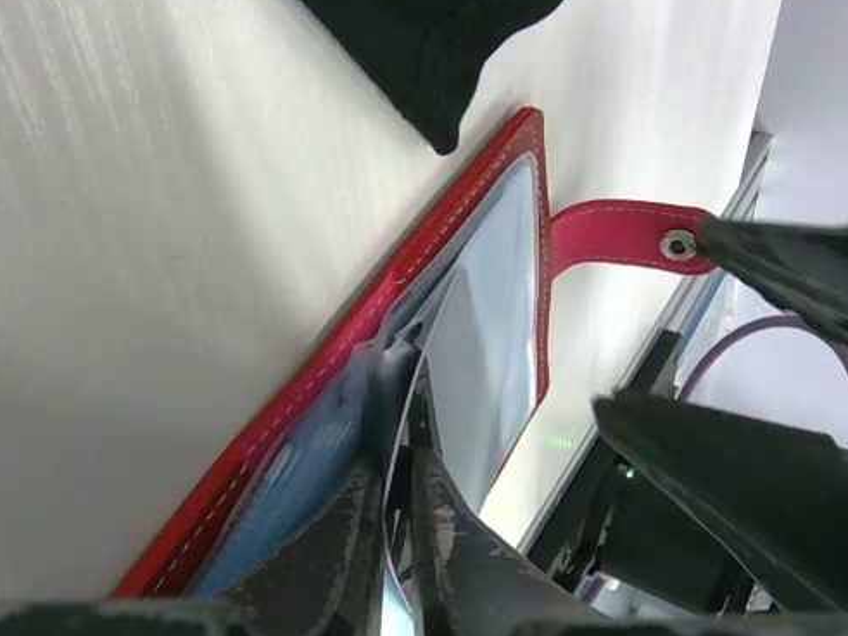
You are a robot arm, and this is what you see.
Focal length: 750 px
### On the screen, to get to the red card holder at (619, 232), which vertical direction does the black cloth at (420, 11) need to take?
down

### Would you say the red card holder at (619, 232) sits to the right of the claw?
yep

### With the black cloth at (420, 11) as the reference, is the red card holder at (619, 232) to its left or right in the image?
right

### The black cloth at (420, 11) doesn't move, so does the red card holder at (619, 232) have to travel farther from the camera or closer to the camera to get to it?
closer

